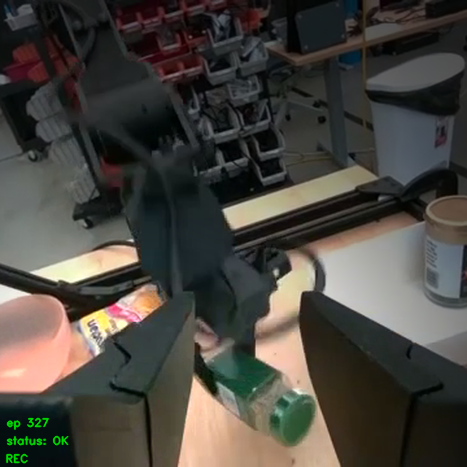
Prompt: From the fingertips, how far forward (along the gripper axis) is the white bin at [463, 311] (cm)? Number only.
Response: 30.2

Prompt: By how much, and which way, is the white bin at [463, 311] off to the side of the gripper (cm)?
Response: right by 27.1

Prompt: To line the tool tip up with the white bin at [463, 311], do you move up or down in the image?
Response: down

